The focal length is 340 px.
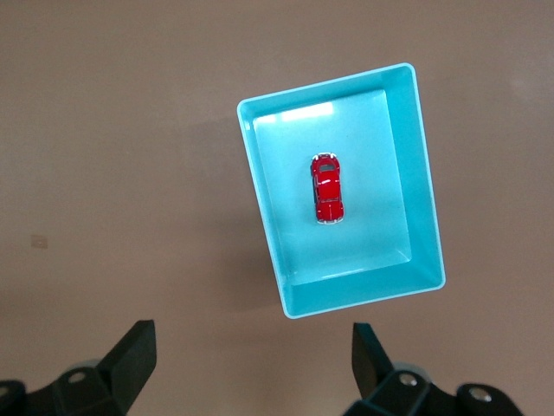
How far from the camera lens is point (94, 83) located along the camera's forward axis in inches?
21.36

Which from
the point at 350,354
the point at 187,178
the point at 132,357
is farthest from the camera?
the point at 350,354

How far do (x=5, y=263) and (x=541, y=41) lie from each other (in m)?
0.971

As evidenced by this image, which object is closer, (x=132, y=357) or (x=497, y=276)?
(x=132, y=357)

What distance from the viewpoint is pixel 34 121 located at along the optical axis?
1.816 feet

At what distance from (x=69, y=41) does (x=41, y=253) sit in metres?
0.363

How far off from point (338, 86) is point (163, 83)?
0.282 metres

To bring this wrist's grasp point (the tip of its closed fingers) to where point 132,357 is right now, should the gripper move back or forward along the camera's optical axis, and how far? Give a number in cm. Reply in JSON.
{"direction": "back", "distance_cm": 3.8}

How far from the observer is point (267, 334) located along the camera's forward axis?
0.605 metres

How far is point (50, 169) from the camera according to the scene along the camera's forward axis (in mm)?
565

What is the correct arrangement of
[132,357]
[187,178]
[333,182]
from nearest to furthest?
[132,357]
[333,182]
[187,178]

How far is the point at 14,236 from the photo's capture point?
1.916 feet

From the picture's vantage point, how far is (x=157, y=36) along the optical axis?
53.0 cm

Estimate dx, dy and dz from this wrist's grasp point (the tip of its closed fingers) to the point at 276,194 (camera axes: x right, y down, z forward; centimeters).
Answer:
(0.6, -8.5, 40.4)

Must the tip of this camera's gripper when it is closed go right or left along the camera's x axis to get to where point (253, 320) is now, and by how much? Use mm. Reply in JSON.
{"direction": "left", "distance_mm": 36}

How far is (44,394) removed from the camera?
10.4 centimetres

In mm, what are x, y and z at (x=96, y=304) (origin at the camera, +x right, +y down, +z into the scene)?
(-330, 172, 601)

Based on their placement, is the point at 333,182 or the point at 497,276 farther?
the point at 497,276

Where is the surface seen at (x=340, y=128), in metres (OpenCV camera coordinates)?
(0.101, -0.132, 0.548)

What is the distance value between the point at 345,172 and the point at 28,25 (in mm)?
562

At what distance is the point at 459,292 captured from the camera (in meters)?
0.587

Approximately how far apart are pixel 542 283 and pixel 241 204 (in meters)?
0.545

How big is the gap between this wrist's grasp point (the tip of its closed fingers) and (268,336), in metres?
0.473

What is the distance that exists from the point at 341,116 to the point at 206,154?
9.09 inches

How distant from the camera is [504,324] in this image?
0.595 metres

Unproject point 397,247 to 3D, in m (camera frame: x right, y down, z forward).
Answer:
(0.204, 0.065, 0.576)

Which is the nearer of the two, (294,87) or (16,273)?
(294,87)
